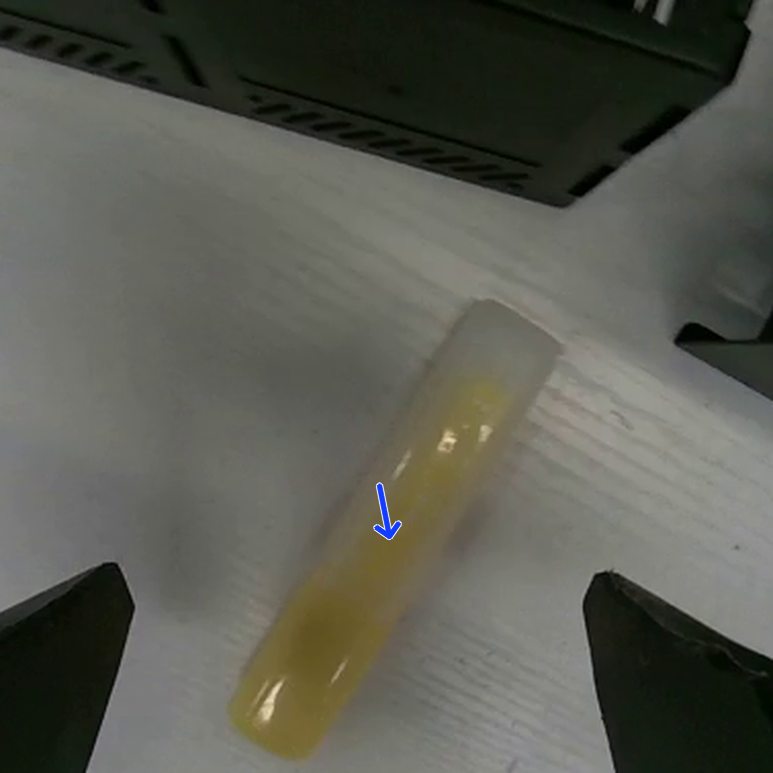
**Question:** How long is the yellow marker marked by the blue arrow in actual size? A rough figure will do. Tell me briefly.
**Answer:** around 11cm

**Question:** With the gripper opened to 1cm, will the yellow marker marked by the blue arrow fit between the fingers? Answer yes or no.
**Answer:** No

